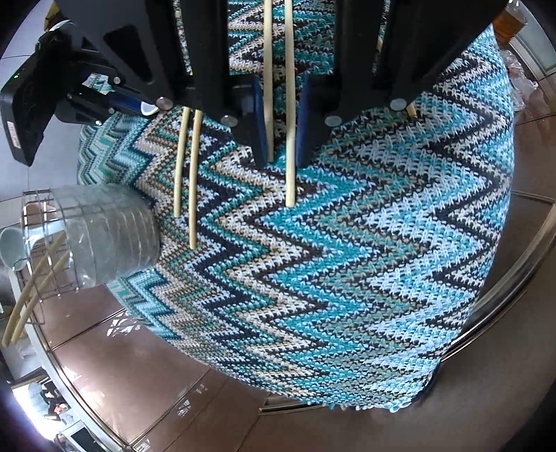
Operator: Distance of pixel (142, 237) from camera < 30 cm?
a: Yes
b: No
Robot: a
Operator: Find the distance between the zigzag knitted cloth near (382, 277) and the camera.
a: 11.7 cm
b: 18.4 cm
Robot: a
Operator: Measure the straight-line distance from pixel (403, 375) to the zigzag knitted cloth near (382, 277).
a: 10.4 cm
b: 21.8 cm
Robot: a
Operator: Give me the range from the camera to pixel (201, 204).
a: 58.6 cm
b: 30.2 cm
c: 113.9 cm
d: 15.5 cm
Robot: d
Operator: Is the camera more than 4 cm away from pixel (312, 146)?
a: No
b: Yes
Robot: b
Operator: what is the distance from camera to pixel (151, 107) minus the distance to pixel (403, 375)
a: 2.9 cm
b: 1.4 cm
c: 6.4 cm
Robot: a
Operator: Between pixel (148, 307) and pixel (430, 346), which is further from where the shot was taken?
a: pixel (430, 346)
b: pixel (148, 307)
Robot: b
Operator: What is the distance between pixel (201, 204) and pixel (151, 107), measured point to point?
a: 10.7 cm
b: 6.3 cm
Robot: a
